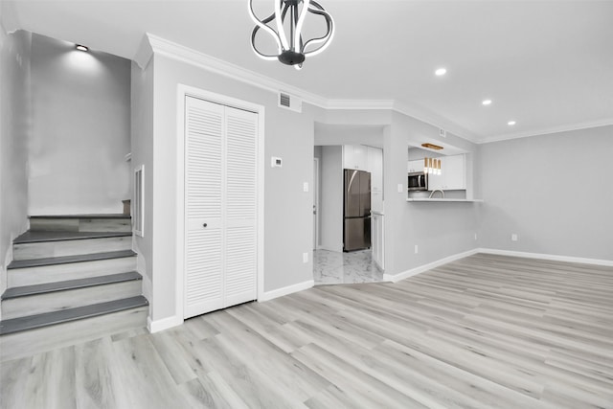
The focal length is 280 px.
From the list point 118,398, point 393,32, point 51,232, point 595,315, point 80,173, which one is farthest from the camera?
point 80,173

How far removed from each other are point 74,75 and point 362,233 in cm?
581

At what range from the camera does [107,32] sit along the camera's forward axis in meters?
2.31

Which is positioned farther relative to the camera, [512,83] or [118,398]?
[512,83]

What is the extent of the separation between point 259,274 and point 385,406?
188 centimetres

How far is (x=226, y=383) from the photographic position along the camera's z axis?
5.61 feet

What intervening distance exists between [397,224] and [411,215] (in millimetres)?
429

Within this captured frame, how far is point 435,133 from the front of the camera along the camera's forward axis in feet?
15.6

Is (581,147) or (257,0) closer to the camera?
(257,0)

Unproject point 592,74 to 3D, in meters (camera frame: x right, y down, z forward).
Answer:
(3.17, -1.44, 3.08)

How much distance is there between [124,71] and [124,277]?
3.25 meters

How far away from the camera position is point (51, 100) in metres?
3.66

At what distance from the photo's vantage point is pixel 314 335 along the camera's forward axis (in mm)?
2320

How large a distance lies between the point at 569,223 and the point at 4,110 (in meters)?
8.13

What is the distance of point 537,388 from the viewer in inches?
65.2

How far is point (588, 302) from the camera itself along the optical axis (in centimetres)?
311

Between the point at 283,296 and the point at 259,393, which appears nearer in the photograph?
the point at 259,393

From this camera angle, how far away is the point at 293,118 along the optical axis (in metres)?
3.44

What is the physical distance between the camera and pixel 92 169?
393cm

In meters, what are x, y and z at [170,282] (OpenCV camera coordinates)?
(-1.21, 0.69, 2.47)

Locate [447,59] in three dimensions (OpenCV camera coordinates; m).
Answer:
(1.40, -1.44, 2.76)

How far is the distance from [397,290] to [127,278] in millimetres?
3017

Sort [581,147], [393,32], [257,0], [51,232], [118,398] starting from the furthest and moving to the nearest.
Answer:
1. [581,147]
2. [51,232]
3. [393,32]
4. [257,0]
5. [118,398]
